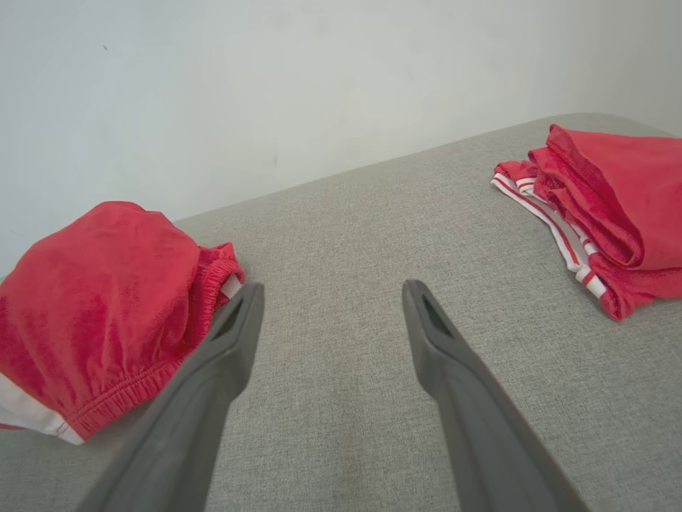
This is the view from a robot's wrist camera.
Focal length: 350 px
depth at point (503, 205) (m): 0.29
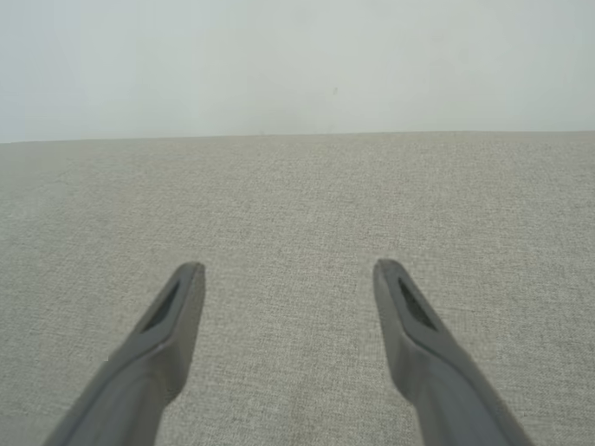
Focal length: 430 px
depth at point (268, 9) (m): 0.55
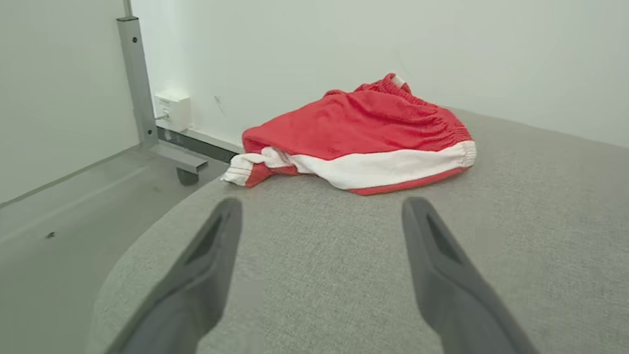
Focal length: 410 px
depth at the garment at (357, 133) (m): 0.39
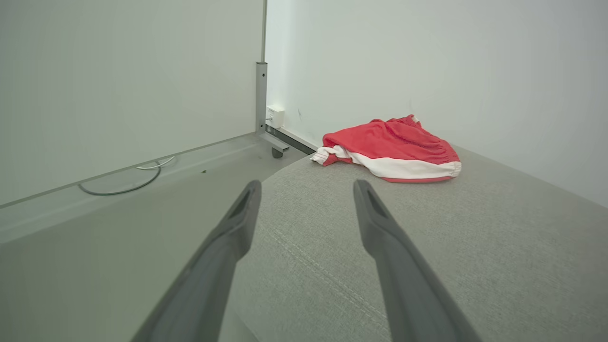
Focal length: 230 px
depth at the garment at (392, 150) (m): 0.38
